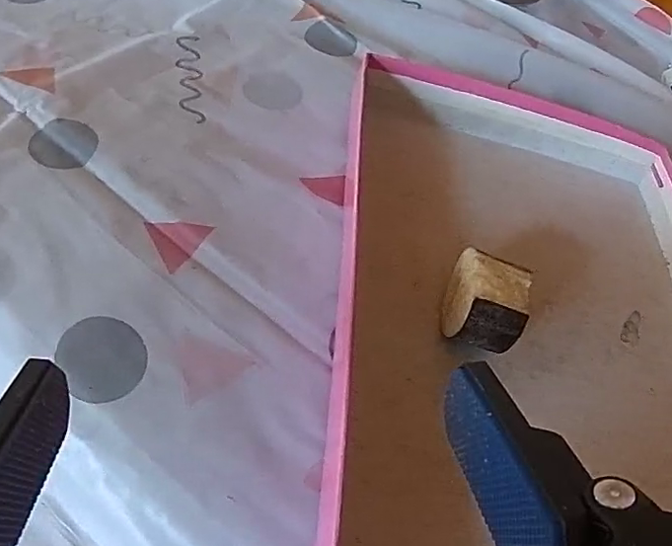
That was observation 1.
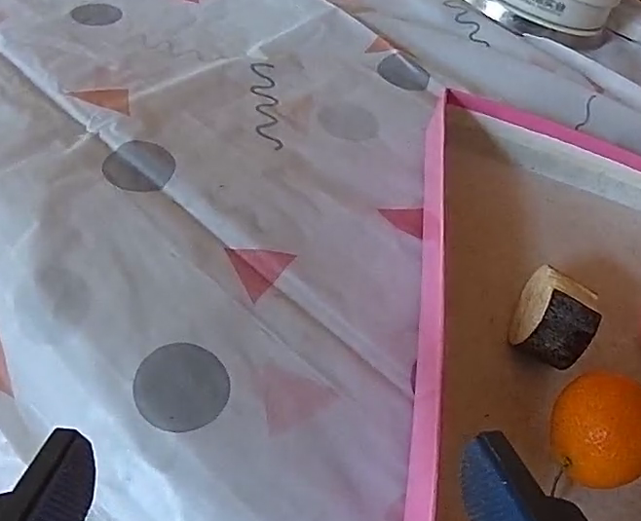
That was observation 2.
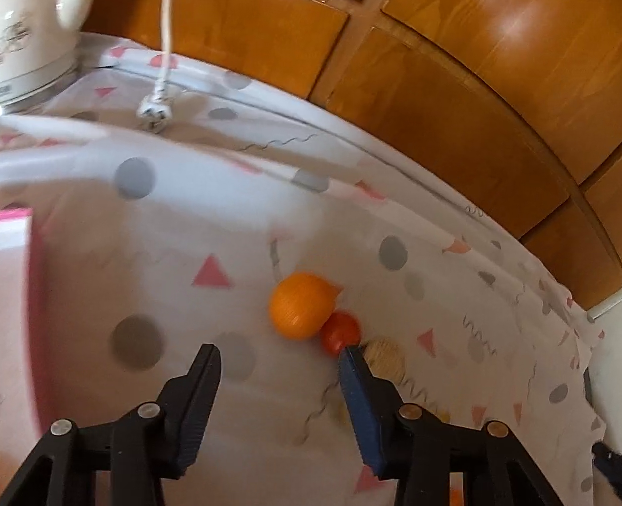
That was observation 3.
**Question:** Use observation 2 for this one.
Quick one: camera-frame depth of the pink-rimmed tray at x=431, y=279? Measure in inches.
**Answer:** 8.2

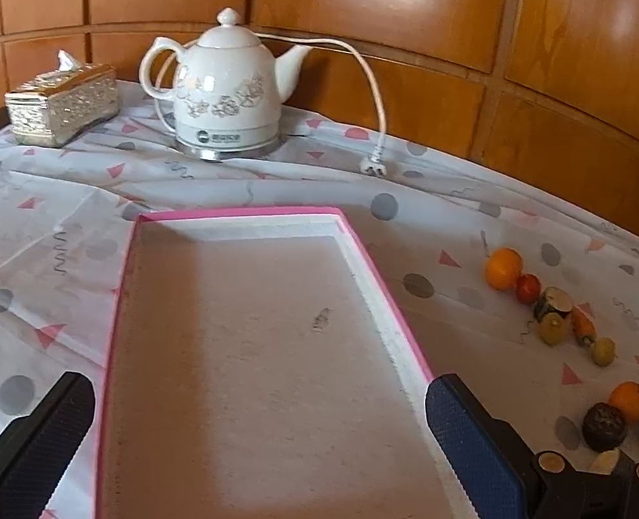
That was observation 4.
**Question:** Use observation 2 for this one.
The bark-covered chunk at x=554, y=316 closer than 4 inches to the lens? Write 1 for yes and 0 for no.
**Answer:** 0

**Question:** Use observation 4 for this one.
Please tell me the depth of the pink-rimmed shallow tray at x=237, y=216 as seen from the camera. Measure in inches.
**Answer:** 13.9

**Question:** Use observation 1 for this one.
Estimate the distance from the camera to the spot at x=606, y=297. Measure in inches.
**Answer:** 10.5

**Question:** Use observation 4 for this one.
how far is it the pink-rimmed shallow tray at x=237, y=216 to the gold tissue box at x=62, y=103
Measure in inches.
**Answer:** 15.4

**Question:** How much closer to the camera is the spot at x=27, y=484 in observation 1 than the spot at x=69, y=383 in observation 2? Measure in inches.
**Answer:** 3.9

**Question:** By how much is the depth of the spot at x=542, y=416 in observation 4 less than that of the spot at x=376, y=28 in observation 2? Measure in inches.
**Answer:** 4.1

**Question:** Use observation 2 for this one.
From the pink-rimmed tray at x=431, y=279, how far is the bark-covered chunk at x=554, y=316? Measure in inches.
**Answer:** 1.9

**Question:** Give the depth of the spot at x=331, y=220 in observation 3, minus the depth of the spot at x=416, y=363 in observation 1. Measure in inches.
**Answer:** 1.3

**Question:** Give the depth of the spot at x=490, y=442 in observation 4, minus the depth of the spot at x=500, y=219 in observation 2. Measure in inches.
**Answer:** -7.5

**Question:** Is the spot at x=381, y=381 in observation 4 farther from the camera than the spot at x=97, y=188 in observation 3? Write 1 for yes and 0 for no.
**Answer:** 1

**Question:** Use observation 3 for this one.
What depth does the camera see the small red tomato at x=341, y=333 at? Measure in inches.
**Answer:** 7.3

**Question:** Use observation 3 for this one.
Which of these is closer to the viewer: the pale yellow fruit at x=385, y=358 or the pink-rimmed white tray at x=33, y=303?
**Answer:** pink-rimmed white tray

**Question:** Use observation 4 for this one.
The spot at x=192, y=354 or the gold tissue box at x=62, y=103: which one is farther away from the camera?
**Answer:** gold tissue box at x=62, y=103

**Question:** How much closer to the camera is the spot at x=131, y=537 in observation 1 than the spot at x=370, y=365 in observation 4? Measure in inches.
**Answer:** 4.0

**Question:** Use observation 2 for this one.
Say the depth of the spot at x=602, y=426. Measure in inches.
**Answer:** 6.8

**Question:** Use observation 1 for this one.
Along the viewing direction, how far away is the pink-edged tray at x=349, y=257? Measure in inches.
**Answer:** 8.0

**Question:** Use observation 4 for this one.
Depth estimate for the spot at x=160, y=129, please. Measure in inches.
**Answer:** 22.2

